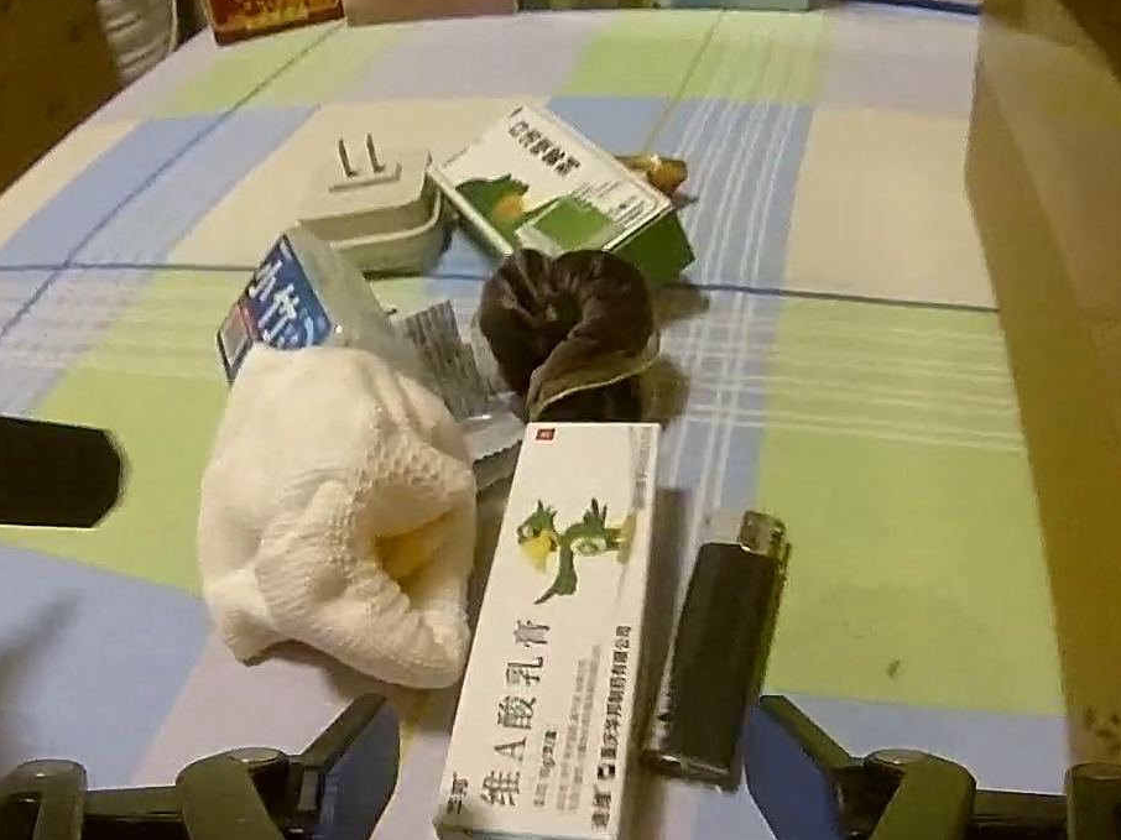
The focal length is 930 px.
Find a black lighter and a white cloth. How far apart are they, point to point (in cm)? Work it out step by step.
Black lighter: pixel (719, 655), depth ≈ 22.0 cm
White cloth: pixel (340, 481), depth ≈ 20.5 cm
Difference in the image plane ≈ 9.7 cm
Depth difference = 22.0 - 20.5 = 1.5 cm
Distance = sqrt(difference in the image plane^2 + depth difference^2) = sqrt(9.7^2 + 1.5^2) = 9.8 cm
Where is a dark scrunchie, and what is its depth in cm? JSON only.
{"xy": [568, 314], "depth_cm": 28.0}
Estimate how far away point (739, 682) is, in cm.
21.6
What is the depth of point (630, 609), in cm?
21.3
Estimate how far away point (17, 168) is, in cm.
104.6
